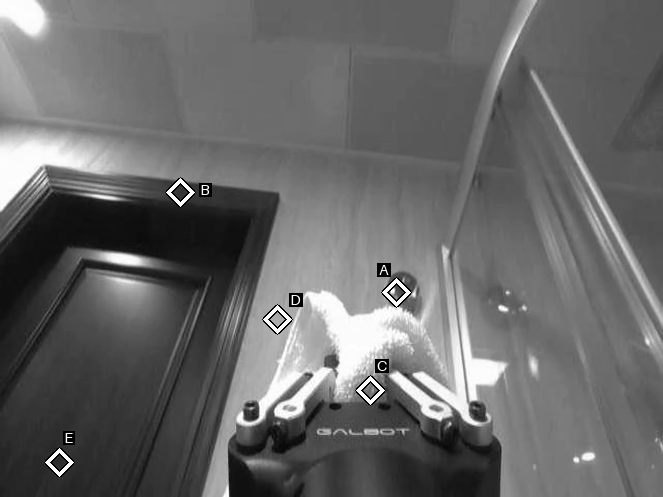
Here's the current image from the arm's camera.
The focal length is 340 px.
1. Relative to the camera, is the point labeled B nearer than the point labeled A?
no
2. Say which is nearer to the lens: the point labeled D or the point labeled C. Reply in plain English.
Between the point labeled D and the point labeled C, the one closer to the camera is the point labeled C.
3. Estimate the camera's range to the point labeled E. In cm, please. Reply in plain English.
The distance from the camera to the point labeled E is 74.8 centimeters.
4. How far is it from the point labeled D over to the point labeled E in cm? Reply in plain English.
From the point labeled D to the point labeled E it is 53.6 centimeters.
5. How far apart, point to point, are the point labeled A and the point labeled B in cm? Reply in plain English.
The distance from the point labeled A to the point labeled B is 73.0 centimeters.
